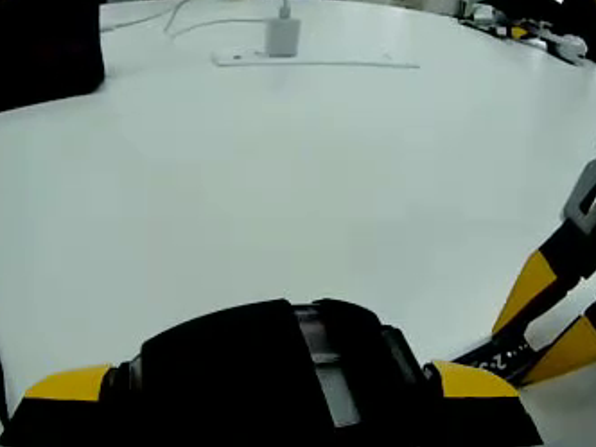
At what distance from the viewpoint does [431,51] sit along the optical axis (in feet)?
2.17

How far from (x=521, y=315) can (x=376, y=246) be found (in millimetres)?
97

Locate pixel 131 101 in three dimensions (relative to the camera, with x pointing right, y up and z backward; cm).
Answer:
(-17.0, 12.3, -34.9)

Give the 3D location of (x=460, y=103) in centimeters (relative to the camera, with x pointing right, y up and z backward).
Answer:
(21.5, 15.4, -44.9)

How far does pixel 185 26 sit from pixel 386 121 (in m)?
0.47

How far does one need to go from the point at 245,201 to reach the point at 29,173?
176 mm

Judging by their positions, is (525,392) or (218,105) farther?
(218,105)

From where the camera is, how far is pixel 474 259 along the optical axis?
0.23 m

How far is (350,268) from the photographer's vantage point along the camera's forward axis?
0.21 m

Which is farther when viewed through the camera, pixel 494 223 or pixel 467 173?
pixel 467 173

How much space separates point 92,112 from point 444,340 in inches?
13.96

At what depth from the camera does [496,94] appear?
512mm

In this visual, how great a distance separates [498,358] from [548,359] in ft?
0.09

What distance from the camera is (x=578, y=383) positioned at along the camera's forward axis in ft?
0.51

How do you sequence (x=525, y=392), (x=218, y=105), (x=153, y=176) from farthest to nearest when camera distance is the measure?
(x=218, y=105)
(x=153, y=176)
(x=525, y=392)

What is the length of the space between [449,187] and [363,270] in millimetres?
126

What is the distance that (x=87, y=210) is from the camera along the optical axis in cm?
22.1

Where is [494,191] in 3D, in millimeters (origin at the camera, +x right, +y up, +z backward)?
(168, 25, -294)

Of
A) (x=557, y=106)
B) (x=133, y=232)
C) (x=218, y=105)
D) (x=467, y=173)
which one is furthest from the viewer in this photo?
(x=557, y=106)

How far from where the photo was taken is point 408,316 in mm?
191

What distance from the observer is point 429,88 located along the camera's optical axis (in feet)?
1.55

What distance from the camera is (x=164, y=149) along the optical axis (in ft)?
0.93

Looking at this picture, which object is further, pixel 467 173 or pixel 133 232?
pixel 467 173
